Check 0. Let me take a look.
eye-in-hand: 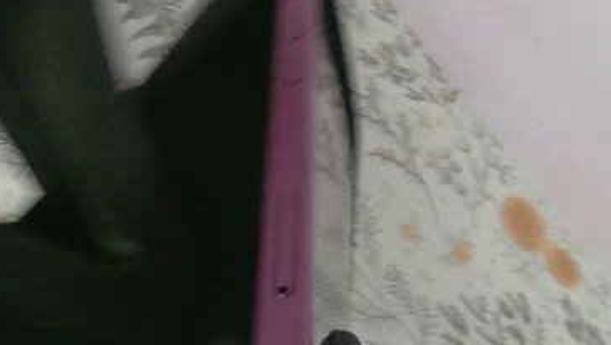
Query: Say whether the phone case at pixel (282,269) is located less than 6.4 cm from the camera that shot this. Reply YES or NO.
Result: NO
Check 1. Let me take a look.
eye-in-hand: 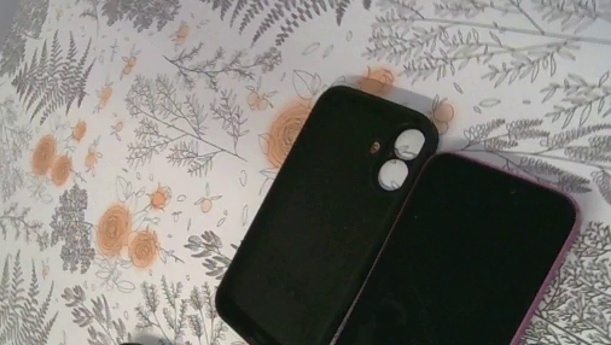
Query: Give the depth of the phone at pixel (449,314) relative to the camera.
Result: 23.5 cm
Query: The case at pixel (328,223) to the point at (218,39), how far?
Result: 17.6 cm
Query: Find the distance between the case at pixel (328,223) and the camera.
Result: 28.4 cm
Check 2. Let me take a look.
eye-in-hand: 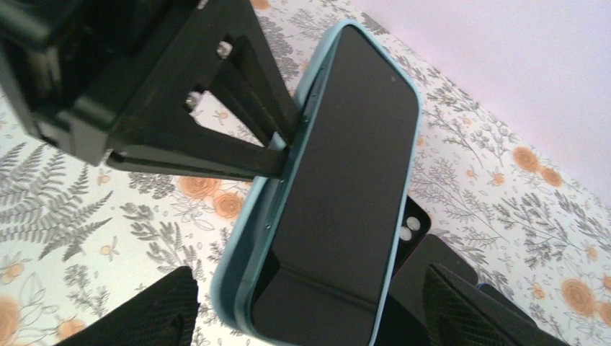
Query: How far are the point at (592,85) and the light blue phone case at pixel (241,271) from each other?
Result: 46.1 cm
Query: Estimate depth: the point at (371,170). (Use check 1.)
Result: 28.1 cm
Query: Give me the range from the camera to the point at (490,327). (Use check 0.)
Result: 45.4 cm
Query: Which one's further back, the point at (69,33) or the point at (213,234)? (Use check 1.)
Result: the point at (69,33)
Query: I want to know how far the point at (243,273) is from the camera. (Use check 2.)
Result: 10.9 cm
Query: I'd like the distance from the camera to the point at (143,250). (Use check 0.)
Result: 11.7 cm
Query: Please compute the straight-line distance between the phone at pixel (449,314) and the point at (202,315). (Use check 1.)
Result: 15.6 cm
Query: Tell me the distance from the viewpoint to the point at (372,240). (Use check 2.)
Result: 14.0 cm
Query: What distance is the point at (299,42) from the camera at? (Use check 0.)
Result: 13.3 cm
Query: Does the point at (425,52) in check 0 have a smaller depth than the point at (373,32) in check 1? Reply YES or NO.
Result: NO
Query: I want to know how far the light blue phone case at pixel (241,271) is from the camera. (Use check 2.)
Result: 10.9 cm
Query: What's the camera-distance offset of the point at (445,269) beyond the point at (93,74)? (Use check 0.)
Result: 35.1 cm
